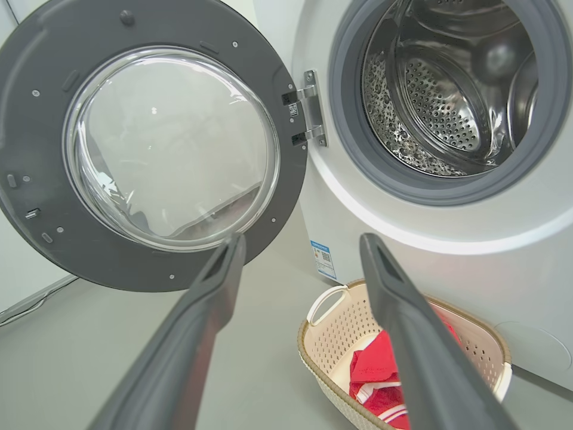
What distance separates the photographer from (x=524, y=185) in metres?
0.376

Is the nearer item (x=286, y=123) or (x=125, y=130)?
(x=125, y=130)

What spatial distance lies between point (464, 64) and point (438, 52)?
0.047 metres

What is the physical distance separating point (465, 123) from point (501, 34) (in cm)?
12.6

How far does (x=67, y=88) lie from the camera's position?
362mm

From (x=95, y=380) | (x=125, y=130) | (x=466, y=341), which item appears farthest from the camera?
(x=95, y=380)

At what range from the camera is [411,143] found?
21.34 inches

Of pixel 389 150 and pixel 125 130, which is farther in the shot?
pixel 389 150

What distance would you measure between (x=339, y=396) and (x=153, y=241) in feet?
1.153

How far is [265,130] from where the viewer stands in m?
0.477

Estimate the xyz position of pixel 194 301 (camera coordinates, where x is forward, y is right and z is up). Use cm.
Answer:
(7.6, -2.5, -2.3)

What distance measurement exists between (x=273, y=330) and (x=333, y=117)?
0.514 m

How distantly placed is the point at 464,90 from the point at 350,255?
37.0cm

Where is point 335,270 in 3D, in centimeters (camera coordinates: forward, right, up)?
(72.5, 11.8, -13.6)

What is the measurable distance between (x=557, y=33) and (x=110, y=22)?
0.506 m

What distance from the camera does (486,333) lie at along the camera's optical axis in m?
0.433

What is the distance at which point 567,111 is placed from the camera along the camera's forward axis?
1.034 ft

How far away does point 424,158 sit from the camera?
1.745ft

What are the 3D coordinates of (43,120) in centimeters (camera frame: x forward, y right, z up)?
(35.7, -29.7, 11.5)

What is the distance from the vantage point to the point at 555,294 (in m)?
0.384

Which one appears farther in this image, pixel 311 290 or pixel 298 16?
pixel 311 290

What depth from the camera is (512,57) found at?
0.376 meters

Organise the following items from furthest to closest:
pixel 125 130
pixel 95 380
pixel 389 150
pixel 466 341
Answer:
pixel 95 380 > pixel 389 150 > pixel 466 341 > pixel 125 130
